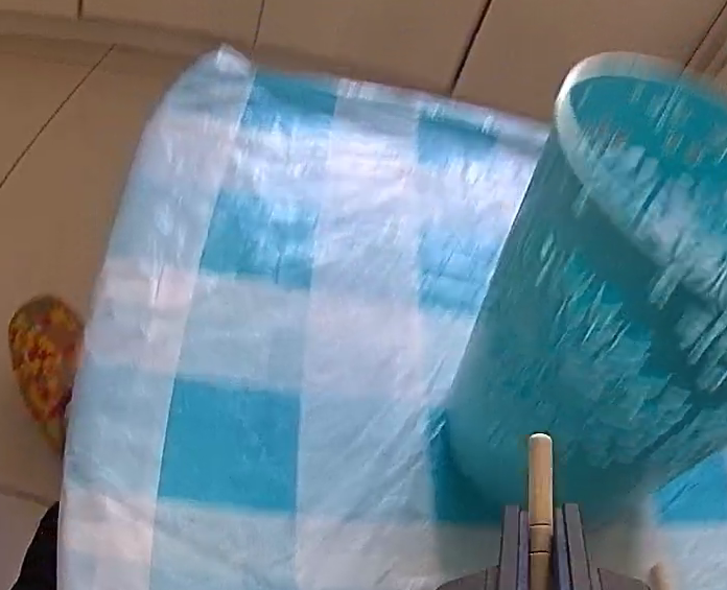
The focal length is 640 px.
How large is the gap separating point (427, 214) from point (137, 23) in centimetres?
98.0

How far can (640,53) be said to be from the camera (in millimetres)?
981

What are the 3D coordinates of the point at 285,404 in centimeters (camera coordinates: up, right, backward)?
(-4.5, -3.4, -26.9)

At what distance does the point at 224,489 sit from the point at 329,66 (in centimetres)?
100.6

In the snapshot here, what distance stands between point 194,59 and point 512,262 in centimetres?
109.9

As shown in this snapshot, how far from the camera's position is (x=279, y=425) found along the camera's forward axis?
0.263 metres

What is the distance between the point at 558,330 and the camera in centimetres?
18.1

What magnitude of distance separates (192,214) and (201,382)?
9.8cm

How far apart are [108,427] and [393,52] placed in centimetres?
97.1

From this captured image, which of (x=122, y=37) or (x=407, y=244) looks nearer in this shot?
(x=407, y=244)

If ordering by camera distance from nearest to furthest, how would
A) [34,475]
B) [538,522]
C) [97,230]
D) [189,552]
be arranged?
[538,522] < [189,552] < [34,475] < [97,230]

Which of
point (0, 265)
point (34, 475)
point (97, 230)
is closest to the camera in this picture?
point (34, 475)

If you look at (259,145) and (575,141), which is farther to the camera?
(259,145)

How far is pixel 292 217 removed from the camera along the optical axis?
1.110 ft

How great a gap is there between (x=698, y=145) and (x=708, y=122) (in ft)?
0.035

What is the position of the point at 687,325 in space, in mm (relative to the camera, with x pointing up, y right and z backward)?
(-7, 79, -143)

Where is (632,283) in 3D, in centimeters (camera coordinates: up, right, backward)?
(0.4, 6.6, -14.9)

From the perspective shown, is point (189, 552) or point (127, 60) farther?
point (127, 60)

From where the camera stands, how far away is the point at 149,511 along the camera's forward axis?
226 mm

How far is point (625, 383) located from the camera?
169 mm

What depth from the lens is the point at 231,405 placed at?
0.864ft

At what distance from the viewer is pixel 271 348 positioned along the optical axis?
286 millimetres

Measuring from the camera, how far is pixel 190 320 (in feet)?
0.935
